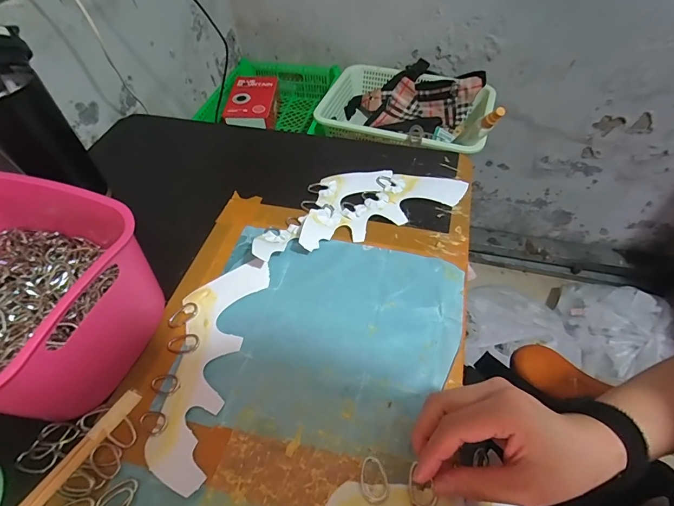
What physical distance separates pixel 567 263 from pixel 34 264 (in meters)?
1.44

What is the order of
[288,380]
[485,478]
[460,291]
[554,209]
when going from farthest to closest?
[554,209] → [460,291] → [288,380] → [485,478]

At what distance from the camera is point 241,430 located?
0.32 m

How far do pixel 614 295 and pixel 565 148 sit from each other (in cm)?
46.8

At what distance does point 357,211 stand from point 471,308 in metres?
0.77

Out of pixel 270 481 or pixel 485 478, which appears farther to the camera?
pixel 270 481

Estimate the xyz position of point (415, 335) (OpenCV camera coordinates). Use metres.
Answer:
(0.081, 0.084, 0.371)

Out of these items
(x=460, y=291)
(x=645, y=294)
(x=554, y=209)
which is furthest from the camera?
(x=554, y=209)

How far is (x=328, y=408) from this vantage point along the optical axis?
32.8 centimetres

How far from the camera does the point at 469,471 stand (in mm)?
238

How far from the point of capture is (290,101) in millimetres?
1033

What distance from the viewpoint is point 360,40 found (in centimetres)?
92.0

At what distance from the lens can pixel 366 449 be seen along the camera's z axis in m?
0.31

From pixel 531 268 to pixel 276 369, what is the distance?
4.023 ft

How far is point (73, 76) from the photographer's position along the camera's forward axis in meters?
0.55

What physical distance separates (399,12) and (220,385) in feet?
2.96

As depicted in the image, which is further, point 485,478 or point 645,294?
point 645,294

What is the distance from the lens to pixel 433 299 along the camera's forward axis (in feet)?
1.28

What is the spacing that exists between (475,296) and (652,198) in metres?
0.61

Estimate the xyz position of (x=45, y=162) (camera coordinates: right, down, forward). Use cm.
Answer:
(-35.0, -10.9, 43.4)

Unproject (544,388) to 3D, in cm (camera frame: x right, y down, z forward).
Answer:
(24.0, 15.7, 41.8)

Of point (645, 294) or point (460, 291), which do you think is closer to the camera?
point (460, 291)

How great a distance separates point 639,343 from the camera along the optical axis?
3.251 ft
